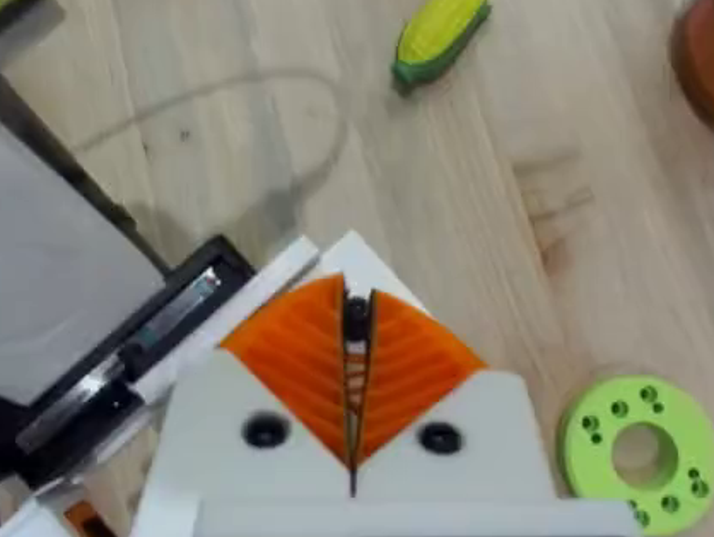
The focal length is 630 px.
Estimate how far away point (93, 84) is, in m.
0.414
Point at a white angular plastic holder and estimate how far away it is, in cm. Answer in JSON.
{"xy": [279, 276], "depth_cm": 20.6}
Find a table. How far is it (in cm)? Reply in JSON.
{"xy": [294, 67], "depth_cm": 41.6}
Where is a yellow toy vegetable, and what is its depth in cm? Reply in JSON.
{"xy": [441, 26], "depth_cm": 38.9}
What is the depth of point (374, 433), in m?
0.142
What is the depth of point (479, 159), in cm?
40.6
